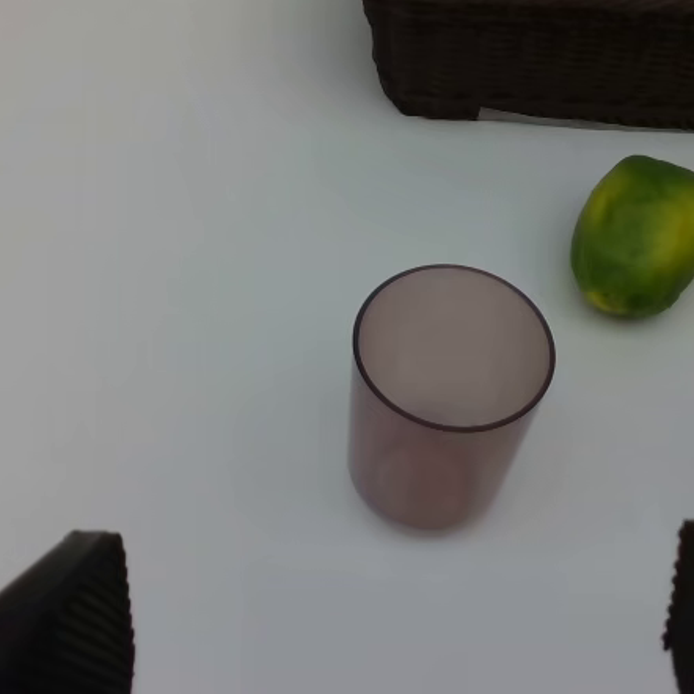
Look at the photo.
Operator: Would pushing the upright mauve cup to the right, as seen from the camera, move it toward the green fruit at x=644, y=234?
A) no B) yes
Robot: B
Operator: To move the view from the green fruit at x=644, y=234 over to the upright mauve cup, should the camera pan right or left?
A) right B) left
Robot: B
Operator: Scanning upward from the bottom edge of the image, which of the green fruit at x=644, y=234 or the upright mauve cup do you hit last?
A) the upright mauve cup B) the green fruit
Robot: B
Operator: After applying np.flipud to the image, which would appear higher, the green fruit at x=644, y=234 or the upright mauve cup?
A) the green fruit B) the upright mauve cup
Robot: B
